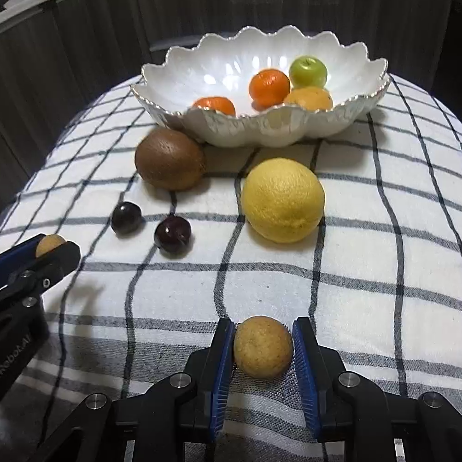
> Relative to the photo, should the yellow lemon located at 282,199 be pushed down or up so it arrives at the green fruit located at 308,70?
Up.
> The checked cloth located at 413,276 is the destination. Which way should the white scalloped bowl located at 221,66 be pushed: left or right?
Right.
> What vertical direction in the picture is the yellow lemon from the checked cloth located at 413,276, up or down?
Up.
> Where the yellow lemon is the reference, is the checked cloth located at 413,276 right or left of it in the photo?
Right.
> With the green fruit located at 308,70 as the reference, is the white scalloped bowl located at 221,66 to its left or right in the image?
Left.
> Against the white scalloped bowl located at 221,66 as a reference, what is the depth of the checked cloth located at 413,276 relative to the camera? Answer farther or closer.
Closer.
